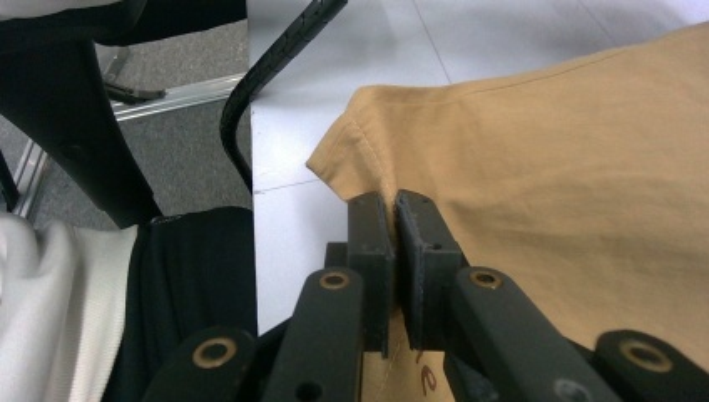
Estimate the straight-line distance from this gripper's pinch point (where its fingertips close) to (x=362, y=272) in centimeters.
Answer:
3.7

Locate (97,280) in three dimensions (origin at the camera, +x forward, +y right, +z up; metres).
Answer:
(0.243, -0.173, -0.054)

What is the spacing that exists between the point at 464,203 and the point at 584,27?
0.14m

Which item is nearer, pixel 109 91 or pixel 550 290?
pixel 550 290

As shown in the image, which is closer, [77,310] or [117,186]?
[77,310]

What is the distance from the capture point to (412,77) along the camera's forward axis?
19.7 centimetres

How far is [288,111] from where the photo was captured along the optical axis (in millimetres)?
193

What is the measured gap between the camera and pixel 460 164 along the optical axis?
6.22 inches

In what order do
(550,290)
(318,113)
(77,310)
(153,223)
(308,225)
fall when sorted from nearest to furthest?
1. (550,290)
2. (308,225)
3. (318,113)
4. (77,310)
5. (153,223)

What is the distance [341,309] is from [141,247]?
0.843ft

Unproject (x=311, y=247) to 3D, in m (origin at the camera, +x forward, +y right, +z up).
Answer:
(0.154, -0.018, -0.020)

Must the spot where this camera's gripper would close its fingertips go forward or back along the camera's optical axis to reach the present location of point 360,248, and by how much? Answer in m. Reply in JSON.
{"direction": "back", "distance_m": 0.033}

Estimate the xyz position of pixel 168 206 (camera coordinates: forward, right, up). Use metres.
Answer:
(0.942, -0.483, -0.017)

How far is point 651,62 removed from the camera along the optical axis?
182mm

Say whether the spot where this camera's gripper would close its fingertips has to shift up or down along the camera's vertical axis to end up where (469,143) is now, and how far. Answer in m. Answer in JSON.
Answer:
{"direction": "up", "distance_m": 0.032}

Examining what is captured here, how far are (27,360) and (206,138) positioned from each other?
3.042ft

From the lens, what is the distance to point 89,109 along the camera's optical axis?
11.49 inches

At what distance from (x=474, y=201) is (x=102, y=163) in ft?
1.11

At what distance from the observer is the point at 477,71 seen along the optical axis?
19.5 centimetres

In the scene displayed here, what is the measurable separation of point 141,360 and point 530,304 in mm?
229

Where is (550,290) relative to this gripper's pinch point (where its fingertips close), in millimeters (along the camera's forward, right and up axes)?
(4, 55, -23)

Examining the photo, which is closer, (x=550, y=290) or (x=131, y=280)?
(x=550, y=290)

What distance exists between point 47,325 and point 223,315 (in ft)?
0.30

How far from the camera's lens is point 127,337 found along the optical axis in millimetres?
218

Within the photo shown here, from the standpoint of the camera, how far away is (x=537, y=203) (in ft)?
0.46

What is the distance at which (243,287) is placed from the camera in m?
0.25

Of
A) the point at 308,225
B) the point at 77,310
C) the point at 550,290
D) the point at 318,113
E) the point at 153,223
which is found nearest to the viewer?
the point at 550,290
